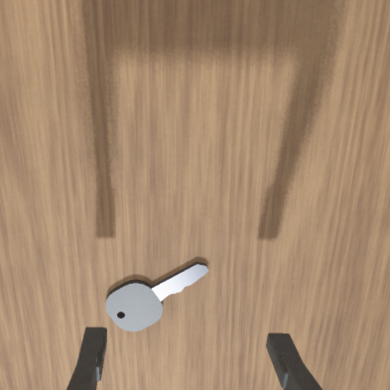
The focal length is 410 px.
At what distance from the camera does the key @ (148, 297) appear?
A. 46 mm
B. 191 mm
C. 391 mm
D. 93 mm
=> B
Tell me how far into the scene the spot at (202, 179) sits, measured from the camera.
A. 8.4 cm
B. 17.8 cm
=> B
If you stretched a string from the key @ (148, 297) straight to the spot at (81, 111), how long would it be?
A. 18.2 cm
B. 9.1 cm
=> B
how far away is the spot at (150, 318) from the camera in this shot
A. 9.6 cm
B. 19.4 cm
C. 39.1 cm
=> B
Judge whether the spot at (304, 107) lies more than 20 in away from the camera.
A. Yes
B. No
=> B
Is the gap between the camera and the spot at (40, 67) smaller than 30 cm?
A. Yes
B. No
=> A
